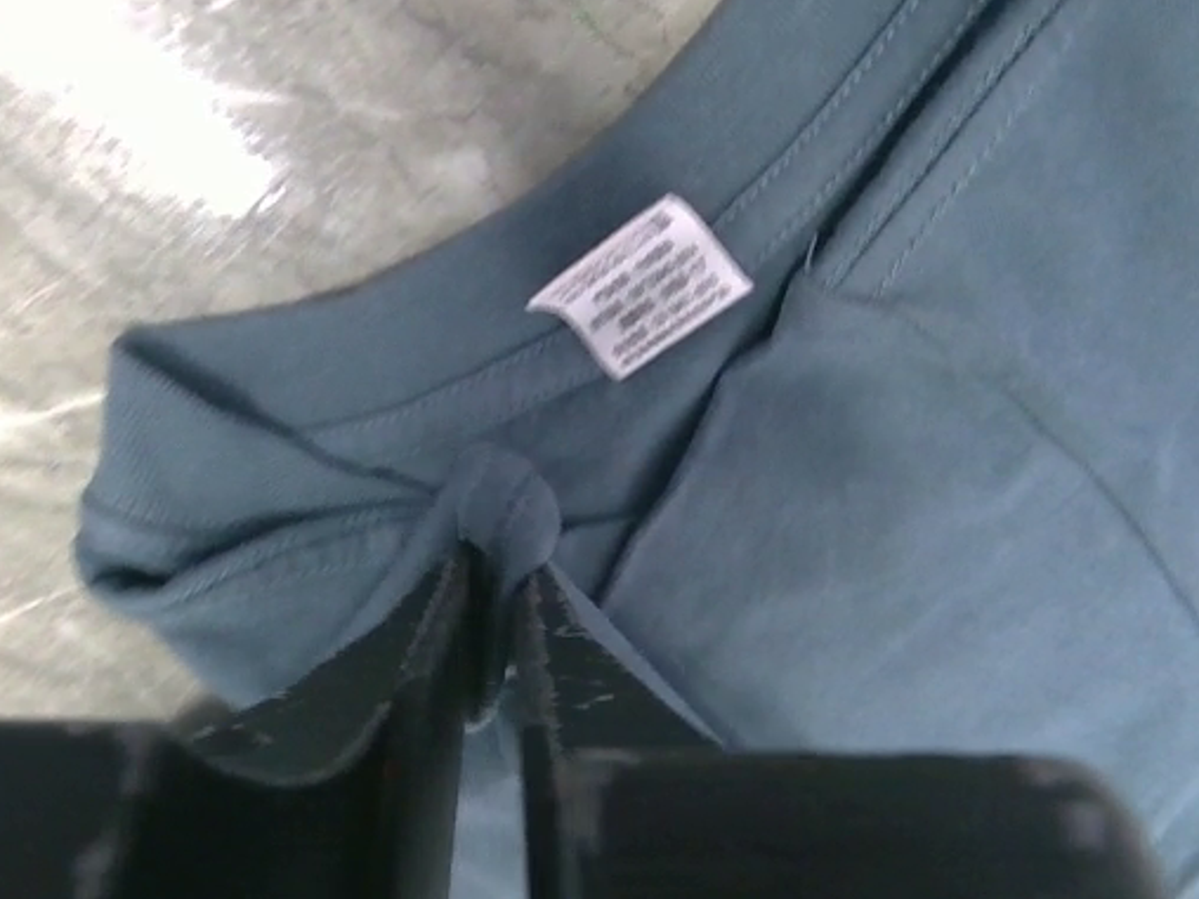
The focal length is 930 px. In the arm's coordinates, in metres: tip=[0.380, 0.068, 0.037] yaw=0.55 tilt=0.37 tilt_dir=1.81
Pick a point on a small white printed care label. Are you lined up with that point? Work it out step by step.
Small white printed care label: pixel (643, 286)
Going straight down, the gripper lands at: (490, 546)
Offset right in the picture ≈ 0.026 m
Offset up in the picture ≈ 0.042 m
Picture right, in the arm's axes = (cos(yaw), sin(yaw)) = (cos(0.55), sin(0.55)) = (0.853, 0.523)
Picture up, in the arm's axes = (-sin(yaw), cos(yaw)) = (-0.523, 0.853)
Move = offset right × picture right + offset up × picture up = 0.026 × (0.853, 0.523) + 0.042 × (-0.523, 0.853) = (0.000, 0.049) m
Target = tip + move = (0.380, 0.068) + (0.000, 0.049) = (0.380, 0.117) m
Length of the move = √(0.000² + 0.049²) = 0.049 m
Lined up (within 0.02 m)? 0.049 ≥ 0.02, so no
